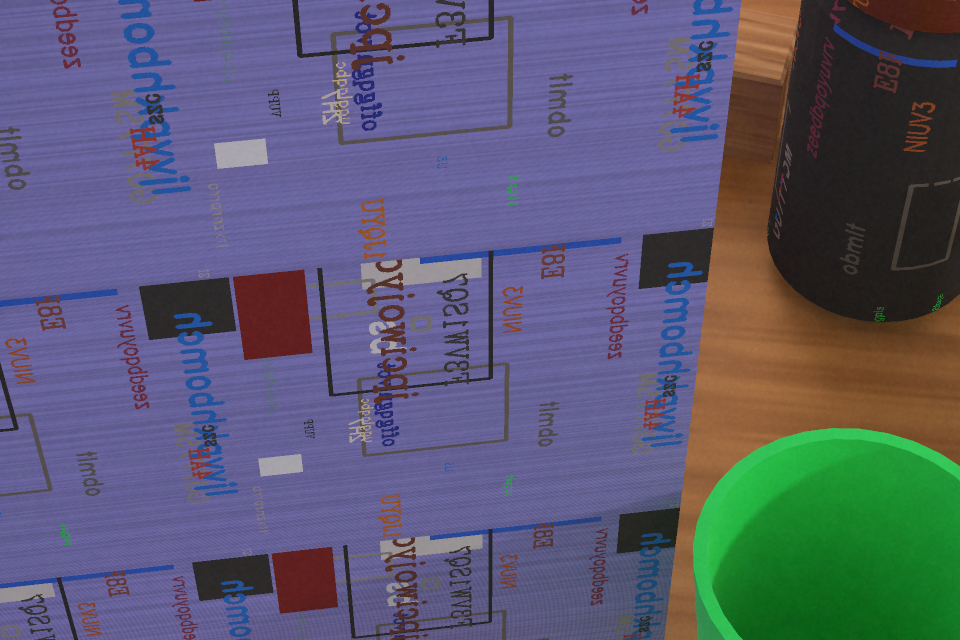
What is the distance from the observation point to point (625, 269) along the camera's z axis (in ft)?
1.394

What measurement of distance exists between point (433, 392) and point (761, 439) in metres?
0.193

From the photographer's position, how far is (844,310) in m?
0.636

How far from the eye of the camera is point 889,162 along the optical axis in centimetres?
58.6

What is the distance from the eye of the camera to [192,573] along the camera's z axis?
487 mm

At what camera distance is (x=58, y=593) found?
48.6 centimetres

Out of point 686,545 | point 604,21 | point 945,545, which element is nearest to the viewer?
point 604,21

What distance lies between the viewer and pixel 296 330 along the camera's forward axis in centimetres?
42.6

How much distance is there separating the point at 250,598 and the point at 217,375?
0.083 metres

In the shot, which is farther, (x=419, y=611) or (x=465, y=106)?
(x=419, y=611)

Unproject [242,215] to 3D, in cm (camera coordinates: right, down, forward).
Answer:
(-4.3, -1.9, 39.9)

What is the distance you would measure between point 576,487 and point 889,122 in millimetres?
154

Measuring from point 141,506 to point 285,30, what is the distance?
0.138m

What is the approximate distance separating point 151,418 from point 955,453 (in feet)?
0.864

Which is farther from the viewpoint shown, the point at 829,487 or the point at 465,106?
the point at 829,487

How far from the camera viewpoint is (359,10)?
1.192 feet

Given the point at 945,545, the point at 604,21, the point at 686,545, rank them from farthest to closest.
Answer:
the point at 686,545
the point at 945,545
the point at 604,21

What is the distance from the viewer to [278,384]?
438 millimetres

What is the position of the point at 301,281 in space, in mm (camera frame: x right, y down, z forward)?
(-33, -7, 415)

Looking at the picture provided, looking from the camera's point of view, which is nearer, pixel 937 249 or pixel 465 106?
pixel 465 106

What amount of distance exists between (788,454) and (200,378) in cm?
13.8

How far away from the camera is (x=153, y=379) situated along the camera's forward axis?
432mm

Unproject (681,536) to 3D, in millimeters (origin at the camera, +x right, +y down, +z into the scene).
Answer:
(54, 58, 599)
